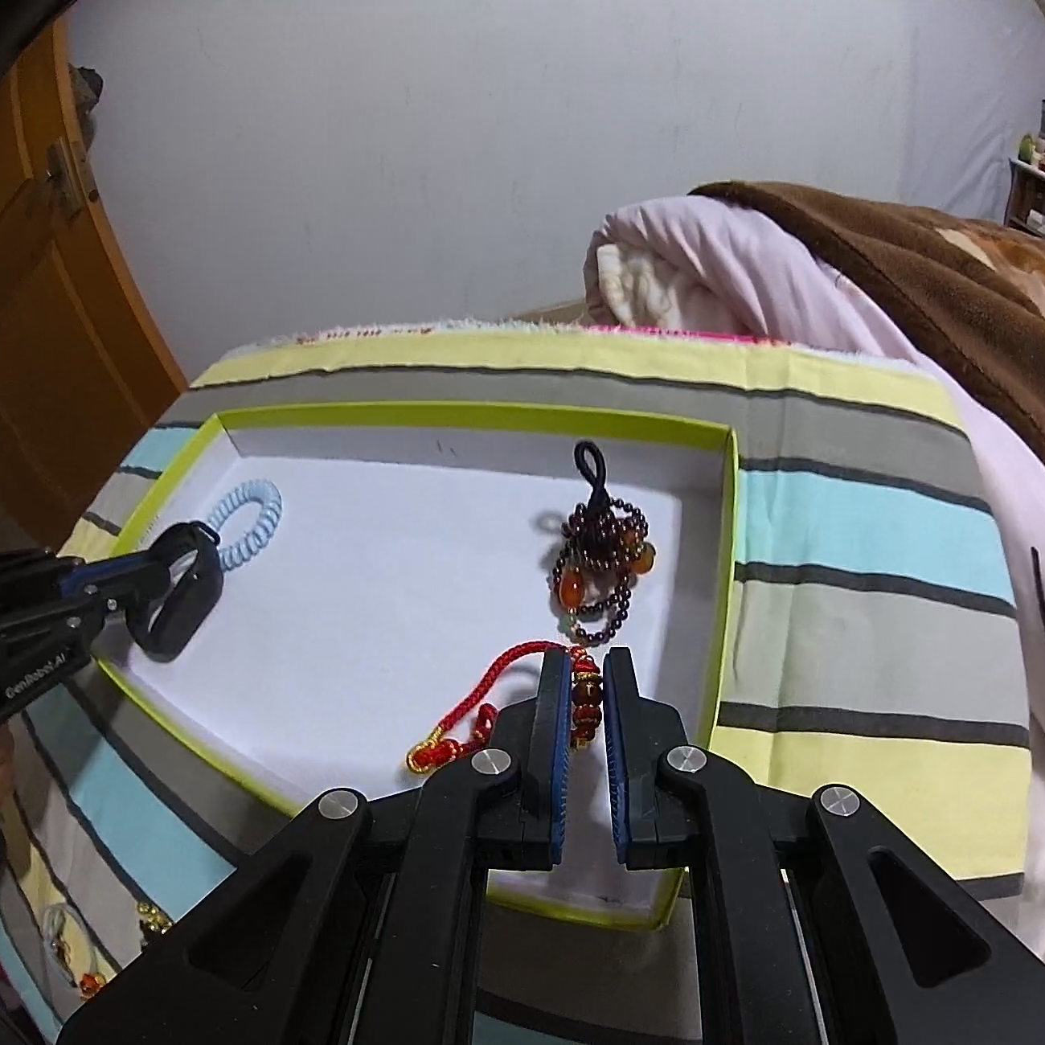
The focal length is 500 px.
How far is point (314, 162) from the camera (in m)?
0.728
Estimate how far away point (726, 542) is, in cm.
14.1
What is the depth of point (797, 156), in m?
0.941
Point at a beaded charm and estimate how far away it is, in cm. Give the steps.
Pixel: (605, 553)
Opposite edges: (565, 539), (655, 557)
Apparent size = sqrt((655 - 565)^2 + (557 - 539)^2) = 92 px
Physical size ≈ 3.0 cm
Distance from the camera = focal length * physical size / apparent size = 500 * 3.0 / 92 = 16.3 cm
